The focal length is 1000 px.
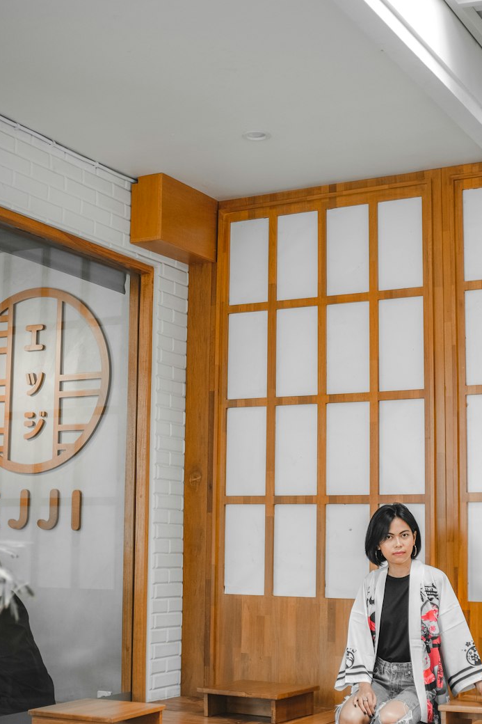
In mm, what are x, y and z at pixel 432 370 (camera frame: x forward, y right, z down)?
(4494, 860, 39)

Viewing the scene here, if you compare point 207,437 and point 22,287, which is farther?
point 207,437

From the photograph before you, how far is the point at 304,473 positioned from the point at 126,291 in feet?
4.01

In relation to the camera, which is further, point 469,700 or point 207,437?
point 207,437

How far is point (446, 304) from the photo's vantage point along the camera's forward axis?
14.8 feet

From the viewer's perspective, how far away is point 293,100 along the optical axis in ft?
12.9

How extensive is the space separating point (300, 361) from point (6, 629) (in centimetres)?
185

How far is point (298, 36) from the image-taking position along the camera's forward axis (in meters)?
3.41

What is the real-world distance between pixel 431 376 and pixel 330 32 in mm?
1707

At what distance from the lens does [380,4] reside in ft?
10.3

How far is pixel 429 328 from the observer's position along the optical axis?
4.53m

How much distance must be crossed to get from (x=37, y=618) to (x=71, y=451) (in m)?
0.73

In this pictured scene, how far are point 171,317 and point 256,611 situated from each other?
4.90 ft

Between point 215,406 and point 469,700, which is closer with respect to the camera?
point 469,700

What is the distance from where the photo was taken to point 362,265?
15.6 feet

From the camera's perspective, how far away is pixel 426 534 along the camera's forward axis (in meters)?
4.39

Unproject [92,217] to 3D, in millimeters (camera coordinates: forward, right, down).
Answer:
(4548, -669, -651)

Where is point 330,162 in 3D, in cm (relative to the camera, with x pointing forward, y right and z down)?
(459, 41, -91)

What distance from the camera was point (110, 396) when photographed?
4.67 meters

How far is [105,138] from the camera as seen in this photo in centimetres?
433

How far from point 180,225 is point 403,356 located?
4.08 feet
